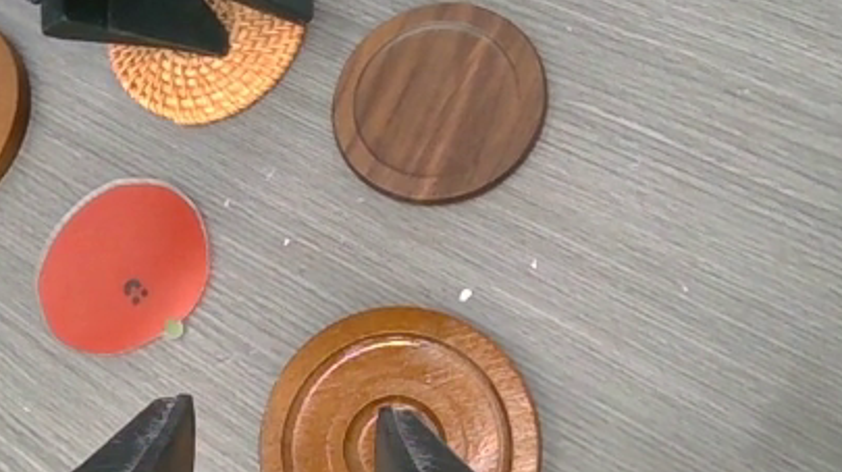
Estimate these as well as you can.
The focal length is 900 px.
the wooden coaster at [439, 102] span across = 3.5 inches.
range the stray brown coaster at [402, 356] to the wooden coaster at [439, 102] = 4.3 inches.
depth of the stray brown coaster at [402, 356] = 14.0 inches.
